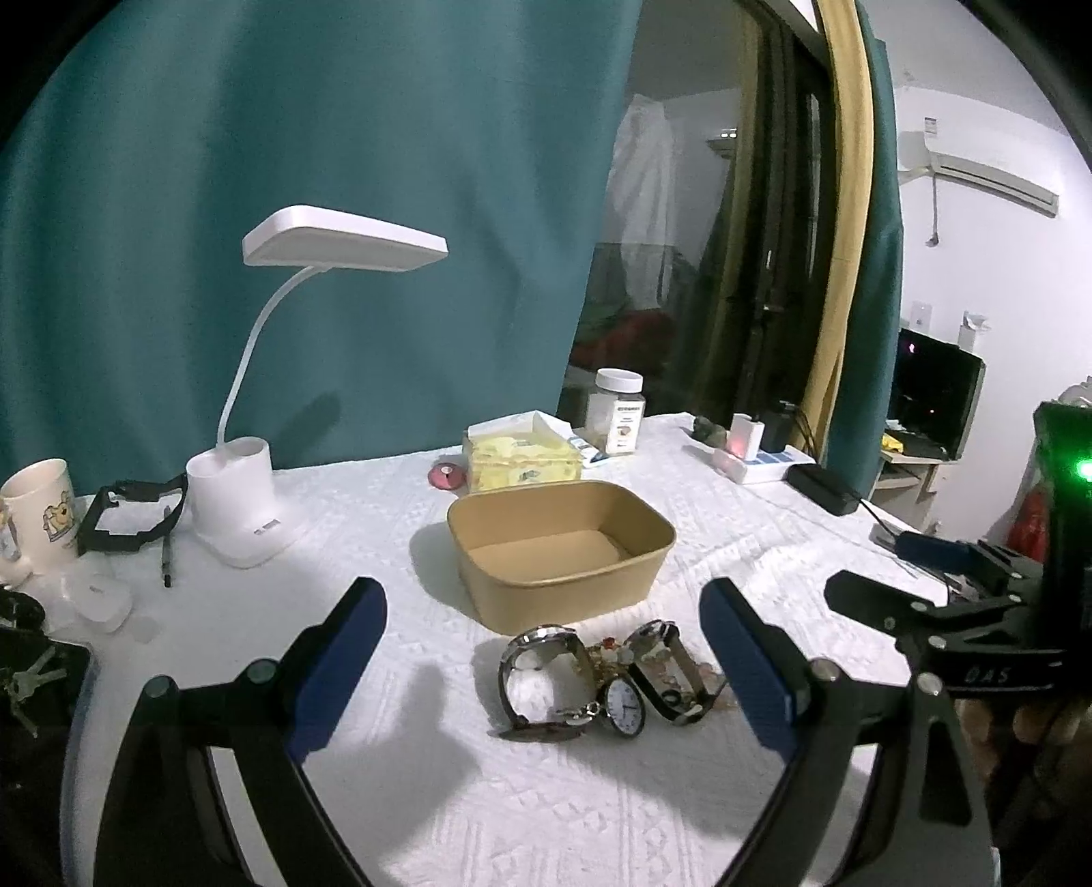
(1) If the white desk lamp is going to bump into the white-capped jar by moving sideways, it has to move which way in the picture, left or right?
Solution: right
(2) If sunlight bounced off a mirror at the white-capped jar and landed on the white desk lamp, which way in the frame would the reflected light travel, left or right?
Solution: left
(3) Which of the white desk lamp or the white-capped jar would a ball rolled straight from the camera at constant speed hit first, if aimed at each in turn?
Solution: the white desk lamp
